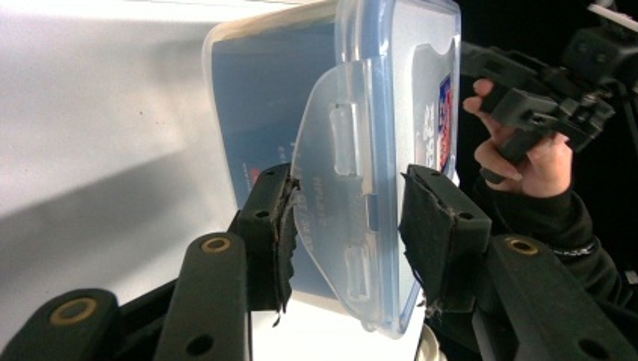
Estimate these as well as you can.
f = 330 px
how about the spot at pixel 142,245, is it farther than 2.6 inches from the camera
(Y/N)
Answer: Y.
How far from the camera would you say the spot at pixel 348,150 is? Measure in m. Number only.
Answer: 0.094
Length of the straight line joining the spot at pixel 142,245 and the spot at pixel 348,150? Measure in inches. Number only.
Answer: 3.2
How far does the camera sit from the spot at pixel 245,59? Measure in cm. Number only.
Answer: 10.6
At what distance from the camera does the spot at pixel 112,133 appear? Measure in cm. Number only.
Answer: 12.1
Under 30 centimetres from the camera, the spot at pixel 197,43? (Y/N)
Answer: Y.
